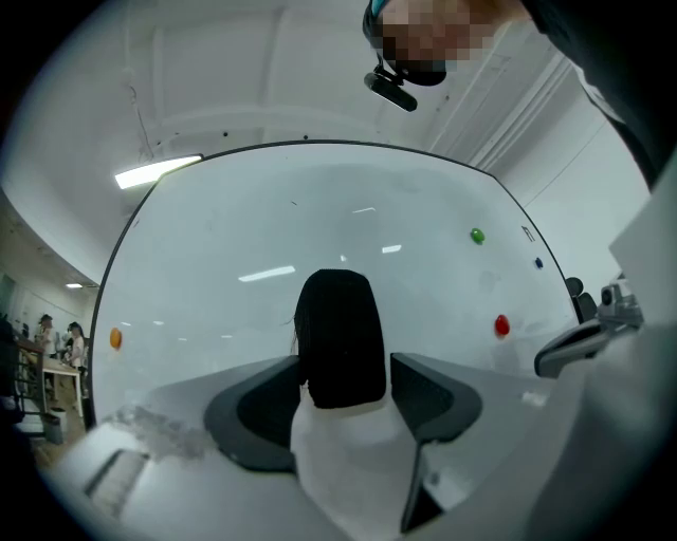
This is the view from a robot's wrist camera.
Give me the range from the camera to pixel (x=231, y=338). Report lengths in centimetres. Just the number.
13.7
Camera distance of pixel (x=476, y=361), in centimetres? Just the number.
14.1
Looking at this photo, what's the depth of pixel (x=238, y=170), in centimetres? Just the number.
26.7
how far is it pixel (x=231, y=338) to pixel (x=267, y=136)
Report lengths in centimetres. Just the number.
250.1
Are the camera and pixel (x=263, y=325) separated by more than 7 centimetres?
Yes
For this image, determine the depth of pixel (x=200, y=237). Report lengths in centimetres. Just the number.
18.6
